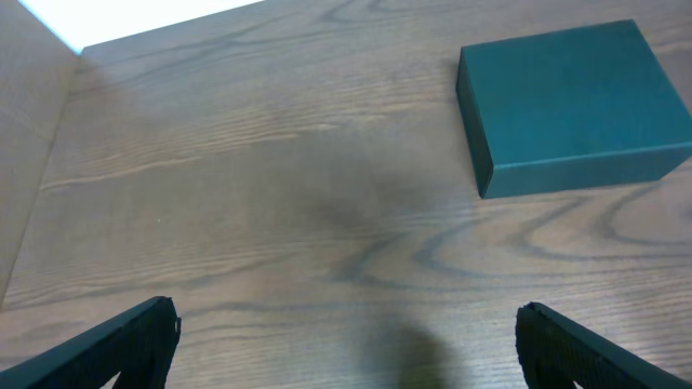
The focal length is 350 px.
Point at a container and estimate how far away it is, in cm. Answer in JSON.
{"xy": [573, 103], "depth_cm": 37.7}
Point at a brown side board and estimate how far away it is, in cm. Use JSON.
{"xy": [27, 129], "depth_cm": 58.2}
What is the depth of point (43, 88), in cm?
62.8
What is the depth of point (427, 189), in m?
0.457
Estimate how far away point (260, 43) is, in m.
0.639
